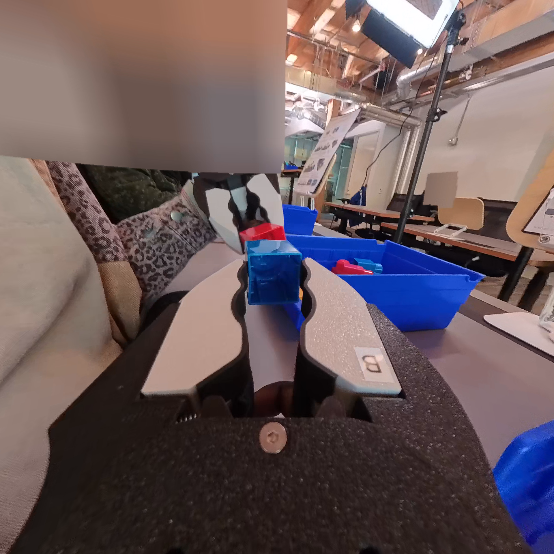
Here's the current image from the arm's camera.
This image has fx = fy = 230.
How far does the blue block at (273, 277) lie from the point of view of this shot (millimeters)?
approximately 136 millimeters
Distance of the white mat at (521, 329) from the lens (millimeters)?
approximately 415 millimeters
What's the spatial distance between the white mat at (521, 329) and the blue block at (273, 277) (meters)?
approximately 0.528 meters
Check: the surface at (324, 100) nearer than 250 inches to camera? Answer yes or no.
yes
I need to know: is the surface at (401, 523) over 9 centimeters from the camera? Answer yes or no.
no
